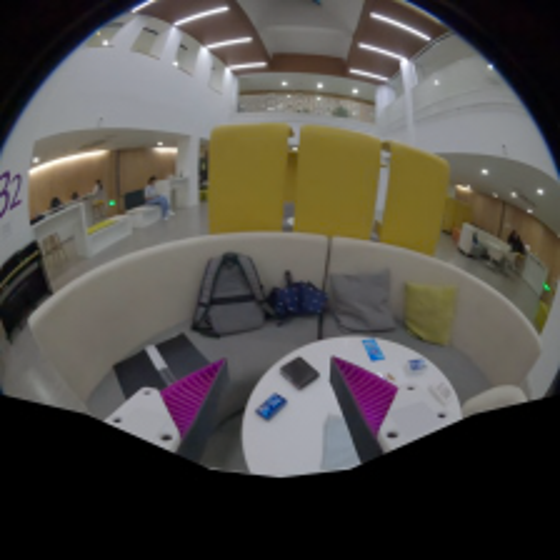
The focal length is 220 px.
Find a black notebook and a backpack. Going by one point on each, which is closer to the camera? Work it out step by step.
Black notebook: at (298, 371), depth ~ 71.7 cm
Backpack: at (231, 301), depth ~ 125.3 cm
Compare the depths: 71.7 < 125.3
Answer: black notebook
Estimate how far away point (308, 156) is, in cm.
123.9
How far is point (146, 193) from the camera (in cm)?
495.2
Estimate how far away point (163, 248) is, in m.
1.082
